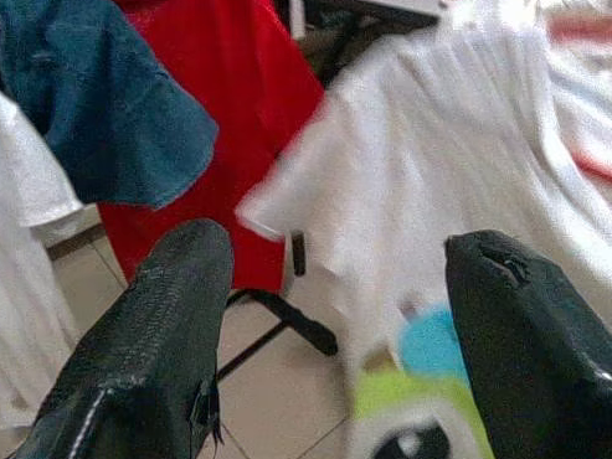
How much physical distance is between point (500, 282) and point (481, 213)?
208 millimetres

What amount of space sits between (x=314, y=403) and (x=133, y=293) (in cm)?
90.6

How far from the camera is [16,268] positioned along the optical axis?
0.575 meters

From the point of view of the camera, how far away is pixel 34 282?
589 mm

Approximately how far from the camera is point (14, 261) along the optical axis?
0.567 m

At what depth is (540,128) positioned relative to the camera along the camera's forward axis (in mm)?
228

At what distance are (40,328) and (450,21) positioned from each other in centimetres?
59.6

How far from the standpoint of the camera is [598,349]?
0.064 m

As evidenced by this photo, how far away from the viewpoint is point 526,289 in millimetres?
74

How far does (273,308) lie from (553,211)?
2.799 ft

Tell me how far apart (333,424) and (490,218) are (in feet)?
2.356

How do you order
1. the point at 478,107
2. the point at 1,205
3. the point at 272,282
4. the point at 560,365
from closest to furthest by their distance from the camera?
the point at 560,365
the point at 478,107
the point at 1,205
the point at 272,282

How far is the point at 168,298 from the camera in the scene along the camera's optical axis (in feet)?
0.231

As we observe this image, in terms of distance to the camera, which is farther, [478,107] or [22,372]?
[22,372]

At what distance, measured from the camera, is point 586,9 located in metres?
0.384

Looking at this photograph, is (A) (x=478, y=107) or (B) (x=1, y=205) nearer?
(A) (x=478, y=107)

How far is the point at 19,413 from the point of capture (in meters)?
0.760

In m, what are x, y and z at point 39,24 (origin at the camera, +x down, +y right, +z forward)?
(-0.201, -0.261, 0.480)

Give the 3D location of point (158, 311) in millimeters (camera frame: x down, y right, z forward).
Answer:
(11, -20, 68)

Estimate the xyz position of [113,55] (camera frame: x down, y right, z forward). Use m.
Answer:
(-0.182, -0.201, 0.516)

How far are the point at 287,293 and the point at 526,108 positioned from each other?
93.5 centimetres

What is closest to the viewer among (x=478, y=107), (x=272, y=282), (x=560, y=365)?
(x=560, y=365)

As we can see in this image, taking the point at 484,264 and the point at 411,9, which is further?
the point at 411,9
